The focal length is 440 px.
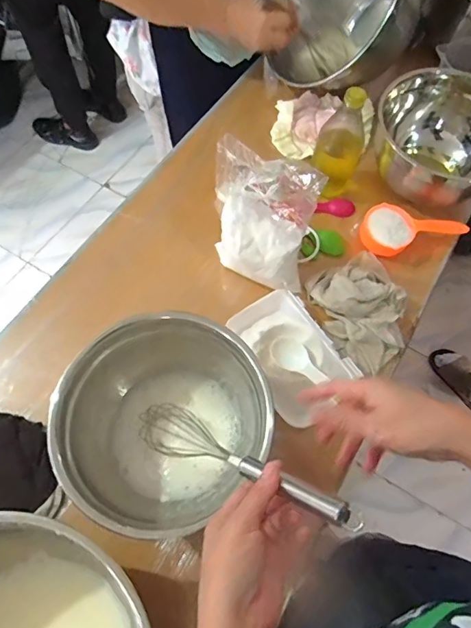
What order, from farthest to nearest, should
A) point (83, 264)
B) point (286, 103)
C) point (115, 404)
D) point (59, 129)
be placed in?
point (59, 129) → point (286, 103) → point (83, 264) → point (115, 404)

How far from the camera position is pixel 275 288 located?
619mm

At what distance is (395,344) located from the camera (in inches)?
22.68

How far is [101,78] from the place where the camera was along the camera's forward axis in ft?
5.353

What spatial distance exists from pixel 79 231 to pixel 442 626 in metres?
1.499

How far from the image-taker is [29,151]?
163.8 cm

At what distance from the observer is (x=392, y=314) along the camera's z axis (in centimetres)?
59.0

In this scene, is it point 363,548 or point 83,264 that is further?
point 83,264

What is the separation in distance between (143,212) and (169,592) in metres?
0.495

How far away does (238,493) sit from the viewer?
38.1cm

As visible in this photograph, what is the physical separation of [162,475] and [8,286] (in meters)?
1.173

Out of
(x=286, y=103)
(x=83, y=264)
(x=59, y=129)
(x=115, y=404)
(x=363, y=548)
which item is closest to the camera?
(x=363, y=548)

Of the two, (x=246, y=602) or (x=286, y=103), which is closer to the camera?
(x=246, y=602)

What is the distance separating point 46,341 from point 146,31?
0.564m

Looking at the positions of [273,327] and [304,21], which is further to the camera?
[304,21]

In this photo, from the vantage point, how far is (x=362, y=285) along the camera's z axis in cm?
59.1

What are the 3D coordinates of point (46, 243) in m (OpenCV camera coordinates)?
(-0.645, -0.244, 1.515)

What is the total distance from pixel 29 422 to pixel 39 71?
131.9cm

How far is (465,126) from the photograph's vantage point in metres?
0.636

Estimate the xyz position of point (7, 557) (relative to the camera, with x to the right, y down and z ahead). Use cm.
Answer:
(-22.6, 24.1, 45.0)

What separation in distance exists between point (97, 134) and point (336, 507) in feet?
5.636

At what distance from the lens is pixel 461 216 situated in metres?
0.689

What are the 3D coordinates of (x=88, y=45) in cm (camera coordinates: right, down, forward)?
(-52.0, -95.2, 154.2)
